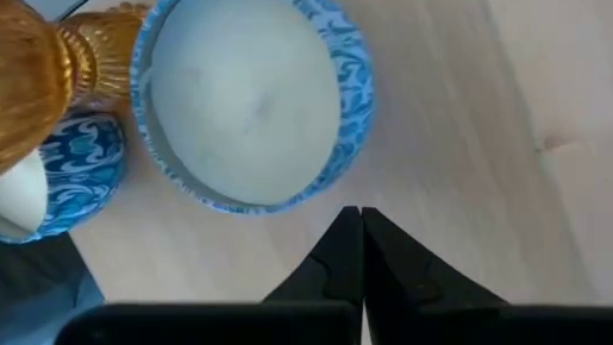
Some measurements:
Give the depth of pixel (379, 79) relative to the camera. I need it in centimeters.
About 25.6 cm.
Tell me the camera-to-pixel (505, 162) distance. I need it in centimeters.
About 24.2 cm.
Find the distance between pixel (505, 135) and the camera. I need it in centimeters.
About 23.7 cm.
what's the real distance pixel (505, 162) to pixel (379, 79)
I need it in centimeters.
About 9.8 cm.
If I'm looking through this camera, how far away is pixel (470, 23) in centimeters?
About 22.5 cm.
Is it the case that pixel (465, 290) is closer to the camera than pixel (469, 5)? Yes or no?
Yes.
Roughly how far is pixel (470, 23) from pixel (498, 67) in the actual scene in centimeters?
About 3.1 cm.
